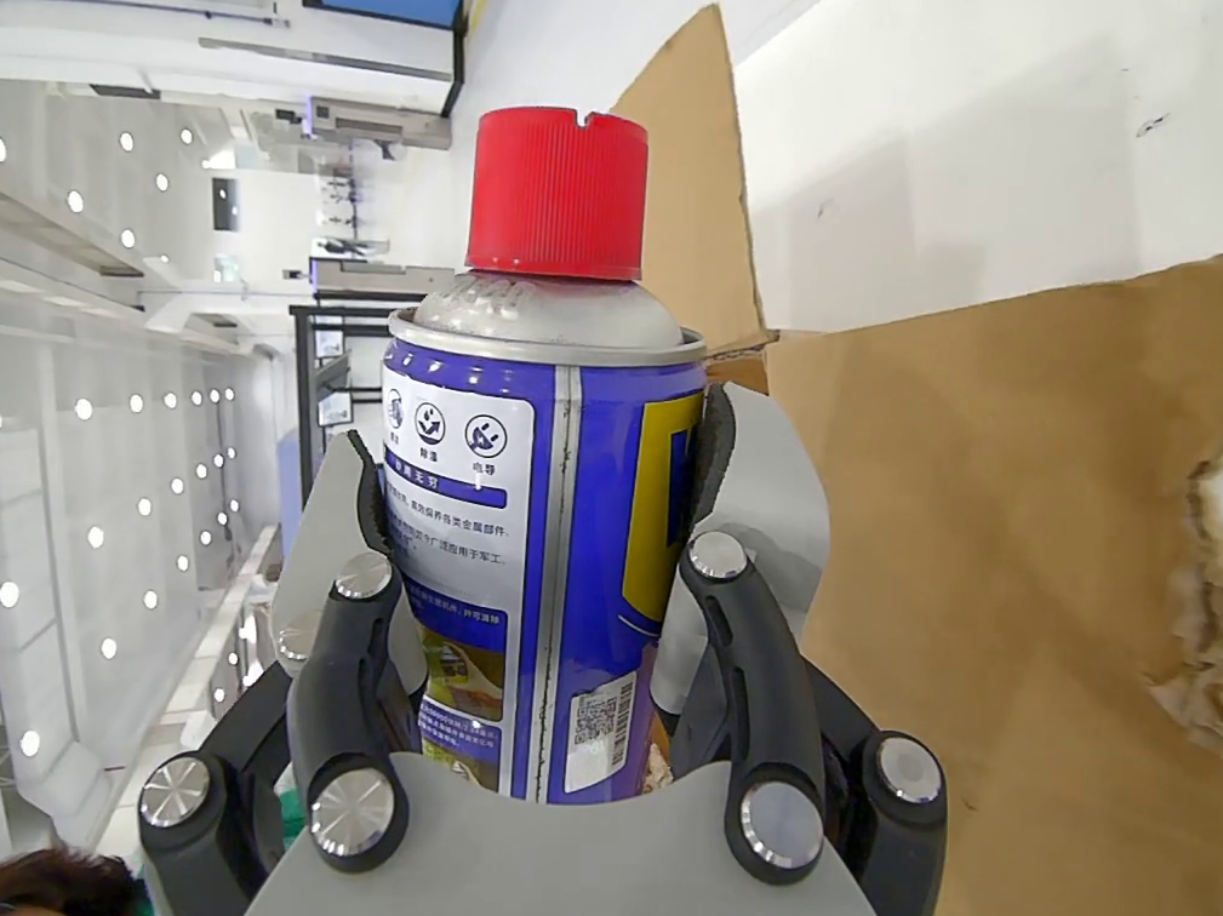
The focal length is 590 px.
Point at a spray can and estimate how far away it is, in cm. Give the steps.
Position in the image: (558, 549)
Edges: (384, 444), (694, 466)
Span in the image = √((694 - 384)² + (466 - 444)²) = 311 px
Actual span ≈ 5.4 cm
Distance = focal length · actual span / span in the image = 590 · 5.4 / 311 = 10.2 cm
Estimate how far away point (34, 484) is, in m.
4.295
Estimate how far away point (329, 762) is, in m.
0.064
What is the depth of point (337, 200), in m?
5.482
